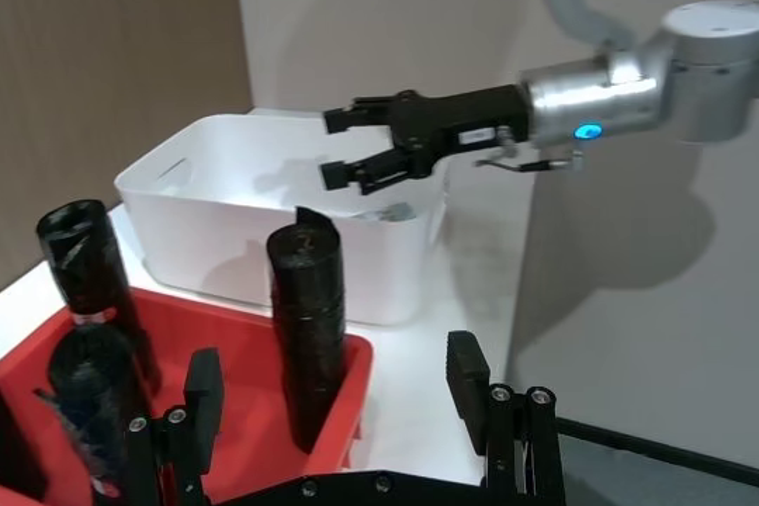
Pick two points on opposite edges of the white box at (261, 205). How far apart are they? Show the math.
Actual size ≈ 29.8 cm
Edge pixels: (115, 180), (434, 236)
Size in the image = √((434 − 115)² + (236 − 180)²) = 324 px
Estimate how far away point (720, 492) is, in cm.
101.3
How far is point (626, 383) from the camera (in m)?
1.01
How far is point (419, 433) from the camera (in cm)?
39.4
